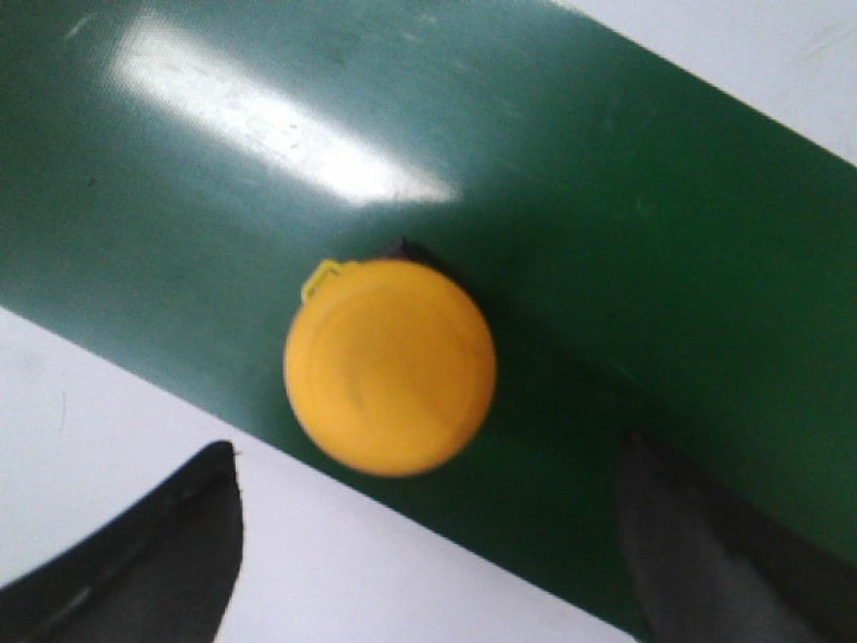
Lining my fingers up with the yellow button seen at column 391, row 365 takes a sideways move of 1 cm to the left.
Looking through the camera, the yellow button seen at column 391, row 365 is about 13 cm away.
